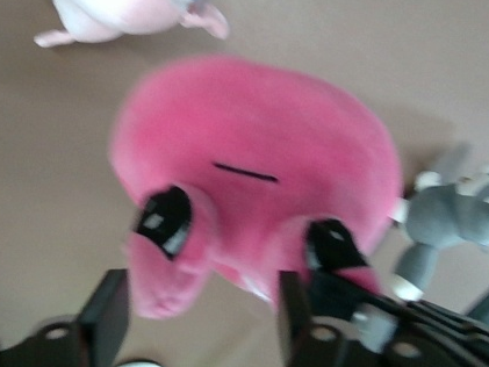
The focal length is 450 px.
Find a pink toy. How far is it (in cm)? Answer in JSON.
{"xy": [243, 157], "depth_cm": 23.1}
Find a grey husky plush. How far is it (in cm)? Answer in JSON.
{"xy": [486, 209], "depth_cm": 63.2}
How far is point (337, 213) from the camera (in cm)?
22.6
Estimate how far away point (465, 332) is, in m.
0.154
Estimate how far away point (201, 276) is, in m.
0.200
